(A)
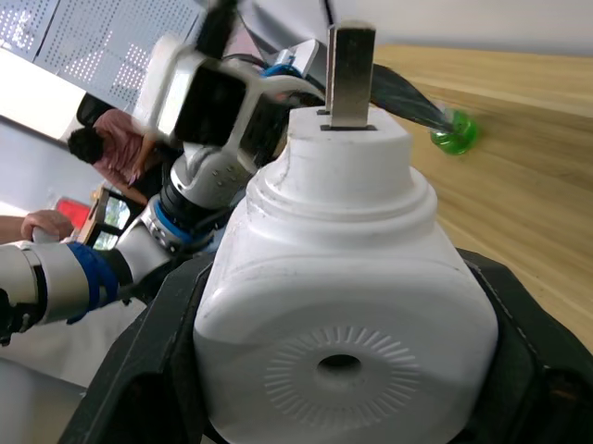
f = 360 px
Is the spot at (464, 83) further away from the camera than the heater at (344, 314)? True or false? true
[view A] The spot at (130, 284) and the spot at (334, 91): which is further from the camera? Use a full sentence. In terms of distance to the camera, between the spot at (130, 284) and the spot at (334, 91) the larger belongs to the spot at (130, 284).
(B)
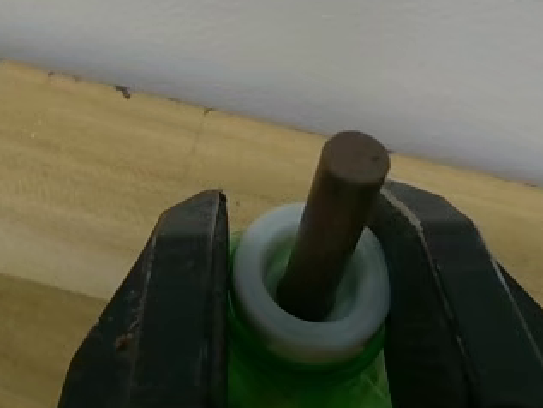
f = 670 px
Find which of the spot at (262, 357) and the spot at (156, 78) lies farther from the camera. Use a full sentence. Between the spot at (156, 78) and the spot at (262, 357), the one that lies farther from the camera is the spot at (156, 78).
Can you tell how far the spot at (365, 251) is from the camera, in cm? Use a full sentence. The range from the camera to the spot at (365, 251) is 8.5 cm.
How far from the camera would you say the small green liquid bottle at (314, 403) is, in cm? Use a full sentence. Relative to the camera, the small green liquid bottle at (314, 403) sits at a depth of 8.7 cm.
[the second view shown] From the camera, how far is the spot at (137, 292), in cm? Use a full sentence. The camera is separated from the spot at (137, 292) by 7.3 cm.
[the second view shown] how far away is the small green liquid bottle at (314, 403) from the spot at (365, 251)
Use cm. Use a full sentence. The real-world distance between the spot at (365, 251) and the small green liquid bottle at (314, 403) is approximately 2.0 cm.
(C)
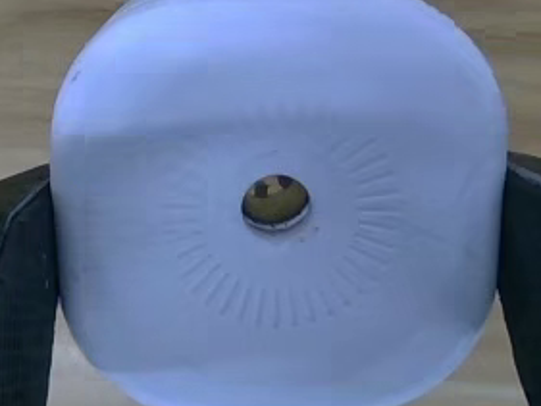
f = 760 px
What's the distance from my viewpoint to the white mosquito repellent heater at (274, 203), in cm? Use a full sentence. Measured from the camera, the white mosquito repellent heater at (274, 203) is 9.5 cm away.
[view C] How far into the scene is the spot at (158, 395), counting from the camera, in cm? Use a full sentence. The estimated depth of the spot at (158, 395) from the camera is 9.9 cm.
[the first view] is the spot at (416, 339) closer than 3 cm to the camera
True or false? false
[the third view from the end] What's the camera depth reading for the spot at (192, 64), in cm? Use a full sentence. The camera is separated from the spot at (192, 64) by 16.2 cm.
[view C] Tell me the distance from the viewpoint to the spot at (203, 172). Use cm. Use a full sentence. The depth of the spot at (203, 172) is 9.0 cm.
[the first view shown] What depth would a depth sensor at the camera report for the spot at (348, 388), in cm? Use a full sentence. Along the camera's viewing axis, the spot at (348, 388) is 7.1 cm out.
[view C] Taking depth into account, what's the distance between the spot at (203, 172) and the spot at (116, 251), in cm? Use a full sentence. The estimated distance from the spot at (116, 251) to the spot at (203, 172) is 1.5 cm.
